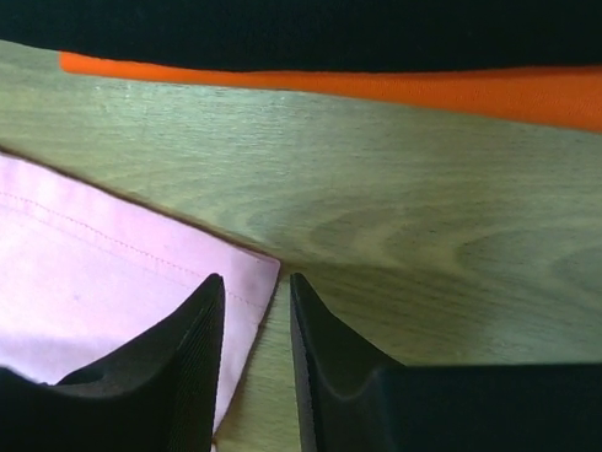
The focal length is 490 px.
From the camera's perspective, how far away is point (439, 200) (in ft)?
0.476

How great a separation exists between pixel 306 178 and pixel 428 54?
0.060 meters

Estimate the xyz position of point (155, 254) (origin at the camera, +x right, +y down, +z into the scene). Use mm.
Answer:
(-54, 11, 176)

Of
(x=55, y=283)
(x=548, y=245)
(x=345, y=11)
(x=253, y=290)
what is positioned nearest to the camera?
(x=345, y=11)

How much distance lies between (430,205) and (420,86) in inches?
1.54

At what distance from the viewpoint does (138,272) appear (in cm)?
18.0

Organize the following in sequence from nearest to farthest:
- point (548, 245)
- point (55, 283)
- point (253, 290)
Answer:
point (548, 245) < point (253, 290) < point (55, 283)

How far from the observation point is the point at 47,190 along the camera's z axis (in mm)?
183

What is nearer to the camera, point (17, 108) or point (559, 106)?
point (559, 106)

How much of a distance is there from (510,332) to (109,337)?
0.476 feet

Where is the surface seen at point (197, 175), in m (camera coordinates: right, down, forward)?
(-0.036, -0.018, 0.166)

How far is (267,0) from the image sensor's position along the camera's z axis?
10.2cm

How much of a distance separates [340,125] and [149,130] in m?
0.068

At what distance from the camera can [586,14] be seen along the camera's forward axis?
0.306 feet

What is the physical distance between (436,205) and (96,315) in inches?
5.33

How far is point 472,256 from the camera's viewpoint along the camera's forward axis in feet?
0.478

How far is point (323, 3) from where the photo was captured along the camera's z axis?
101 millimetres

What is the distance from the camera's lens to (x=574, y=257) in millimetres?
138

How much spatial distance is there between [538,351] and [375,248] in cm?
5.6

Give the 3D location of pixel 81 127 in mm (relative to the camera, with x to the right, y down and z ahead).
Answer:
(-81, -37, 175)

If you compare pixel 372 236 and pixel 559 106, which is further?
pixel 372 236

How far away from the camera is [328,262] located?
0.521 feet

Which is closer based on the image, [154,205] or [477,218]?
[477,218]
